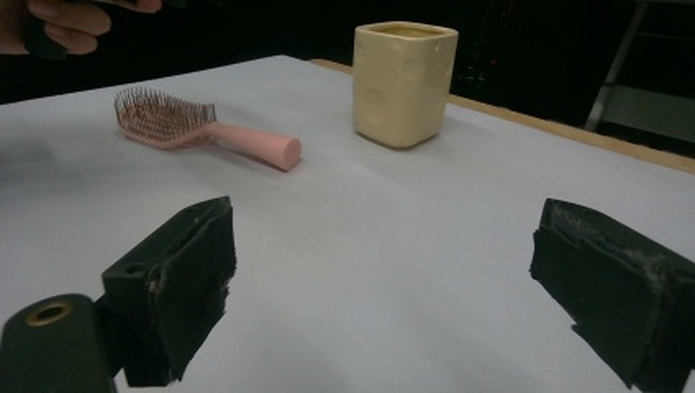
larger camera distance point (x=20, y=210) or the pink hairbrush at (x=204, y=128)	the pink hairbrush at (x=204, y=128)
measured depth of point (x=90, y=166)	13.1 inches
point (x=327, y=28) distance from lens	61.8 inches
